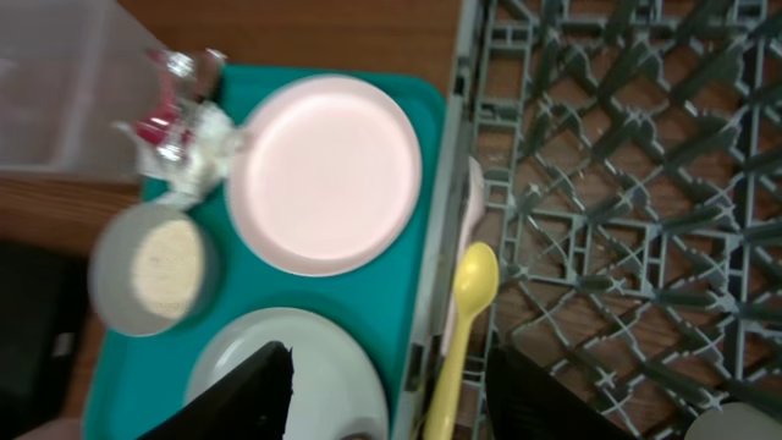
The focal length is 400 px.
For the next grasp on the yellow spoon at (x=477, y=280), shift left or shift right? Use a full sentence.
Measured against the claw, the yellow spoon at (x=477, y=280) lies right.
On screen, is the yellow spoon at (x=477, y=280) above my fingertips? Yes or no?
Yes.
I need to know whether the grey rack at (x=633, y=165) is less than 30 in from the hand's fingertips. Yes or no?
Yes.
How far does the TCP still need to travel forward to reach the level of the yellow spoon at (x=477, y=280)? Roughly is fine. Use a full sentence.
For the fingertips to be even with the yellow spoon at (x=477, y=280), the arm must advance 7 in.
